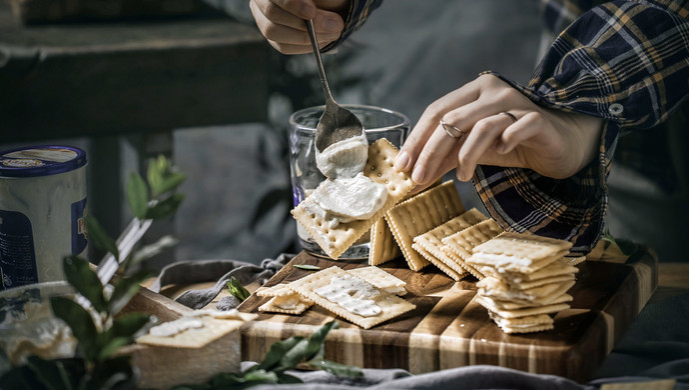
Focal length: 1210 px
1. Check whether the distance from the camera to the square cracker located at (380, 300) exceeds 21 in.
Yes
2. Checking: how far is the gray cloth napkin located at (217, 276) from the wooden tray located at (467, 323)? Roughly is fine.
Best guess: 25 cm.
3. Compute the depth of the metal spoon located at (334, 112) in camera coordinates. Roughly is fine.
Maybe 92 cm.
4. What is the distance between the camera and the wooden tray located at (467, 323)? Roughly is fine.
Close to 83 cm.
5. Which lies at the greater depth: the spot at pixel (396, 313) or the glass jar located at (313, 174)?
I think the glass jar located at (313, 174).
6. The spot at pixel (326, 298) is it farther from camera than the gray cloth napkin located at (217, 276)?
No
